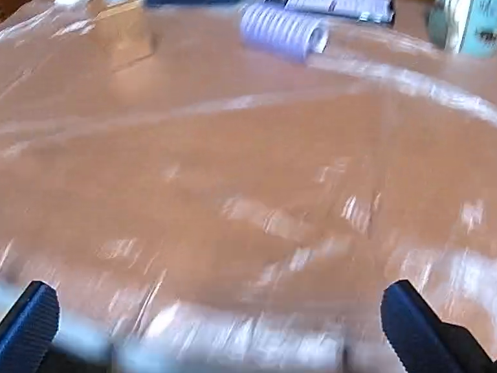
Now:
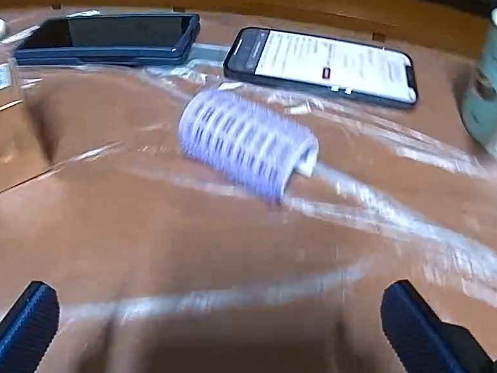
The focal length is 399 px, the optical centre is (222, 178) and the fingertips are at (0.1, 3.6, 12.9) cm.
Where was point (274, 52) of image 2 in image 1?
out of view
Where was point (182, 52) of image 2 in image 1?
out of view
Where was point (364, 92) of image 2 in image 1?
[358, 14]
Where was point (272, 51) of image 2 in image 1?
out of view
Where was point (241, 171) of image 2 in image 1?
[279, 42]
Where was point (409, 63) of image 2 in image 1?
[392, 1]
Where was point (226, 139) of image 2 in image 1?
[271, 24]
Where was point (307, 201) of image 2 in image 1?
[319, 63]
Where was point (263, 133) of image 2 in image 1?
[292, 18]
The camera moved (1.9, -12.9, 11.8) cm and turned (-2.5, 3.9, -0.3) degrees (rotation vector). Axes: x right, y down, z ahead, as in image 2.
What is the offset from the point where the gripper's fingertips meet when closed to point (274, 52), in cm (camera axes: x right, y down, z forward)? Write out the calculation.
In image 1: out of view, so can't triangulate
Estimated depth ≈ 29.6 cm
Right of the camera ≈ 4.0 cm
Down from the camera ≈ -9.7 cm
From the fingertips = (right, down, depth) − fingertips = (4.0, -9.7, 29.6) − (0.1, 3.6, 12.9) = (3.9, -13.3, 16.7) cm
Between the fingers? no
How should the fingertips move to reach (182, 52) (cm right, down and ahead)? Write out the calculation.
In image 1: out of view, so can't triangulate
Estimated depth ≈ 28.9 cm
Right of the camera ≈ -3.0 cm
Down from the camera ≈ -9.5 cm
From the fingertips = (right, down, depth) − fingertips = (-3.0, -9.5, 28.9) − (0.1, 3.6, 12.9) = (-3.1, -13.1, 16.0) cm
Between the fingers? no
